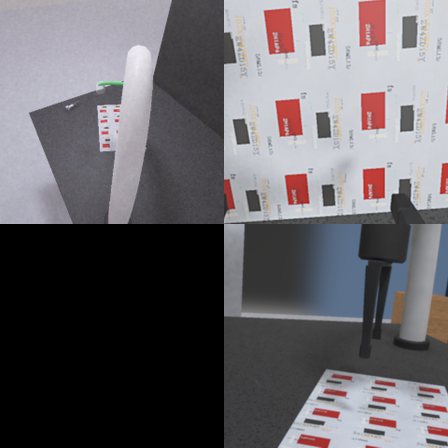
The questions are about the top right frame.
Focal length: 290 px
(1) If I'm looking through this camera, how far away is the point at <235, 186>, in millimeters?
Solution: 275
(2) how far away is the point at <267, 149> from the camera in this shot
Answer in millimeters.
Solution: 265
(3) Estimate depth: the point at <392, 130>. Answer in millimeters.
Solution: 270
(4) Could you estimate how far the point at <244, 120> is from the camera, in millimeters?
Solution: 254
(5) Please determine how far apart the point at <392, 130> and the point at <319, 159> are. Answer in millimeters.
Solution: 72
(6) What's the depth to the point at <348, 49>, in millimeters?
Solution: 242
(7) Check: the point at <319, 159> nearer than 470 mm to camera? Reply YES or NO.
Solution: YES
